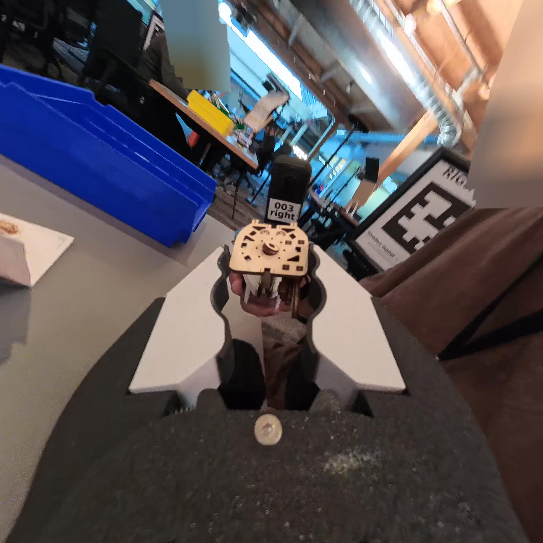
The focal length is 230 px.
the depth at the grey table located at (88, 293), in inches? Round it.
about 10 inches
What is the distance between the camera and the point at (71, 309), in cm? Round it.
about 23 centimeters
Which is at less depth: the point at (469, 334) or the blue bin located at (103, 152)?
the point at (469, 334)
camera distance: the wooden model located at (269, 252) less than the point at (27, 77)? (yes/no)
yes
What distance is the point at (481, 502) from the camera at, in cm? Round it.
about 4 centimeters
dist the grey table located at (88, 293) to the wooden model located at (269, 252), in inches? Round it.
about 9 inches
